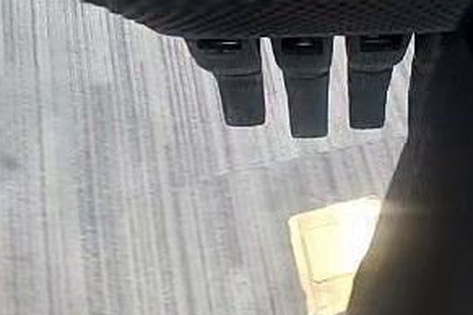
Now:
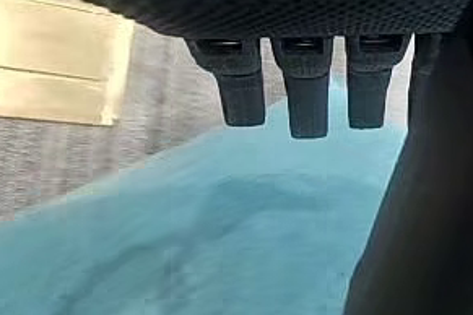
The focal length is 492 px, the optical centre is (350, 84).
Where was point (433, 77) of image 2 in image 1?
on the gripper
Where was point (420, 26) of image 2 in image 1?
on the gripper
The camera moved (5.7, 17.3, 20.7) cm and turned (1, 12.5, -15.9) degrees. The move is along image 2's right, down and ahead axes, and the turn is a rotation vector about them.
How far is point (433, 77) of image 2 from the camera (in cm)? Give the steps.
Same point in image 1: it moves with the camera, so can't triangulate
Estimated depth ≈ 7.8 cm
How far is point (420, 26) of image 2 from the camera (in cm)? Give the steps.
Same point in image 1: it moves with the camera, so can't triangulate
Estimated depth ≈ 9.0 cm
